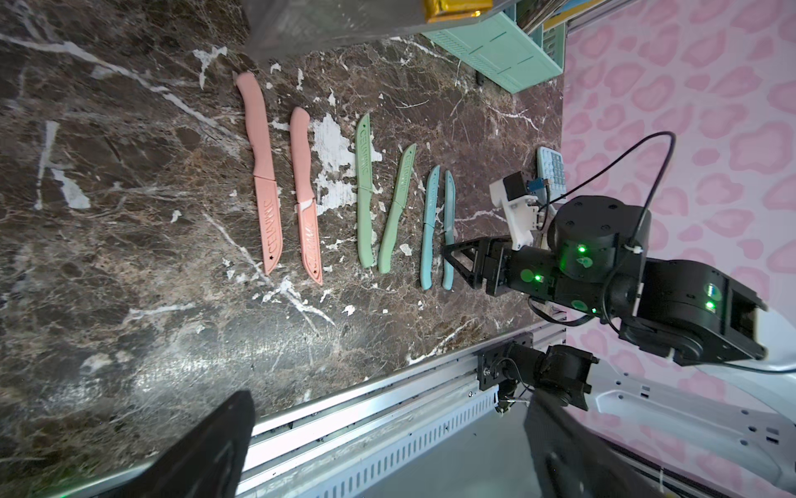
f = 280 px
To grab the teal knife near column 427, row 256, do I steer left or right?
right
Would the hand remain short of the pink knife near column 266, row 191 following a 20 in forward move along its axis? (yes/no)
no
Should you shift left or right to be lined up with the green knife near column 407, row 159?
right
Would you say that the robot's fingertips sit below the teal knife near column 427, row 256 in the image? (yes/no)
yes
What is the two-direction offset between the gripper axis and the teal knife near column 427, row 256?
2.1 in to the right, 3.9 in down
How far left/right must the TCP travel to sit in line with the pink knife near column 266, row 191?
4.5 in to the left
